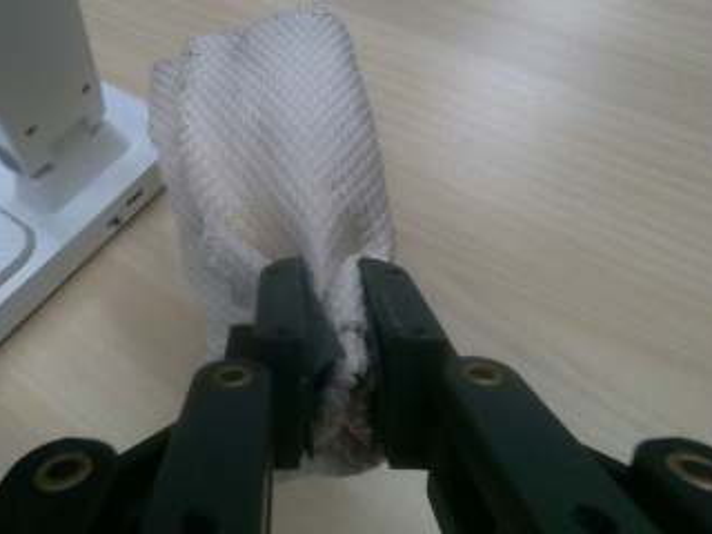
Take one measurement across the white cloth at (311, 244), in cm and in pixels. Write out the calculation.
True span ≈ 4.5 cm
Edge pixels: (190, 276), (391, 224)
Span in pixels = √((391 − 190)² + (276 − 224)²) = 208 px
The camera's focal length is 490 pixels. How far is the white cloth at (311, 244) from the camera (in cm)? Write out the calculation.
Distance from the camera = focal length × true span / span in pixels = 490 × 4.5 / 208 = 10.6 cm
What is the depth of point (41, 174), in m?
0.171
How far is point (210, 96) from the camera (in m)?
0.116
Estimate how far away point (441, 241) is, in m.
0.191
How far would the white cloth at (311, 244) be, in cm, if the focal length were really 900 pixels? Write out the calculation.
Distance from the camera = focal length × true span / span in pixels = 900 × 4.5 / 208 = 19.5 cm
